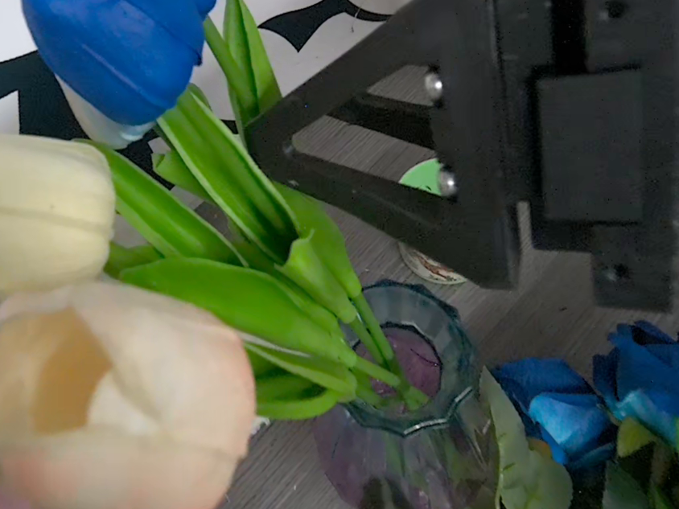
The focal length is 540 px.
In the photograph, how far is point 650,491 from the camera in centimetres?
28.3

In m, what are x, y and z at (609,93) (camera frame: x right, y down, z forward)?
(0.044, -0.026, 0.103)

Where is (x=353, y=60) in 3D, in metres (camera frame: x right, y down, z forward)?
(0.003, -0.044, 0.130)

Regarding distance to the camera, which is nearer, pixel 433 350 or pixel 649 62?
pixel 649 62

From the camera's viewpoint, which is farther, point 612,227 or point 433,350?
point 433,350

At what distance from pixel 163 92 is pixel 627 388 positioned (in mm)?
244

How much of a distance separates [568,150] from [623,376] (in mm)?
199

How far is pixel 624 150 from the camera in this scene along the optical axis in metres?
0.106

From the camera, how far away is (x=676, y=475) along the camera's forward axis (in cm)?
28.0

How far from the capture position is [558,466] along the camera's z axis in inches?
11.59

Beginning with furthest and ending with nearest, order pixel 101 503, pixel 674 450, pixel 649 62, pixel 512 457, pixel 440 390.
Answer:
pixel 512 457
pixel 674 450
pixel 440 390
pixel 649 62
pixel 101 503

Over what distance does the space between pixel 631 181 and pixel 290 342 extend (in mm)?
103

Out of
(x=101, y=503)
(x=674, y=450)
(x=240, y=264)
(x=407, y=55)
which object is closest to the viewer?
(x=101, y=503)

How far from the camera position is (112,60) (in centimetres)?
10.7

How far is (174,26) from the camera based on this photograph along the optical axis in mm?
114

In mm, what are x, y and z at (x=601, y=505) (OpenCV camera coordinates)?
(119, 111, 303)

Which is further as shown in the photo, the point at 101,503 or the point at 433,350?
the point at 433,350

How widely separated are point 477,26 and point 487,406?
23.4 cm

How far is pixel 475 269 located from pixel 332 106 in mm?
50

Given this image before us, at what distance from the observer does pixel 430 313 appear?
9.33 inches

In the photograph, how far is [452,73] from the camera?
0.377 ft

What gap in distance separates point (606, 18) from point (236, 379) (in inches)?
3.24

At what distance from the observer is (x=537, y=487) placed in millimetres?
297
